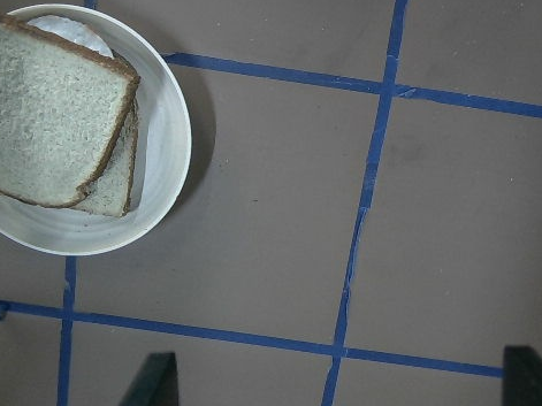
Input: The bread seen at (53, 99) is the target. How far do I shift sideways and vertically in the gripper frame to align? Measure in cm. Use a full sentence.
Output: The in-plane displacement from the gripper axis to the bread seen at (53, 99) amounts to 19.1 centimeters to the left and 8.2 centimeters up.
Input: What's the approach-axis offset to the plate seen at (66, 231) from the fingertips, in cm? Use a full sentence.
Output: The forward distance from the fingertips along the gripper's pointing direction to the plate seen at (66, 231) is 28.9 centimeters.
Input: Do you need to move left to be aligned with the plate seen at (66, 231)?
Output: yes
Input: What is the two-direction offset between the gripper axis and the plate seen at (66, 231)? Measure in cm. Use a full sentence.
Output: The alignment correction needed for the plate seen at (66, 231) in the gripper's own frame is 20.7 centimeters to the left and 2.8 centimeters down.
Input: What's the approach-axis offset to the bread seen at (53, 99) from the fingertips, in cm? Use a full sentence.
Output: The remaining forward travel before the fingers are even with the bread seen at (53, 99) is 24.2 centimeters.
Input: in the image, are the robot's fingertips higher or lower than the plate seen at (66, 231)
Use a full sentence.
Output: In the image, the robot's fingertips appear lower than the plate seen at (66, 231).
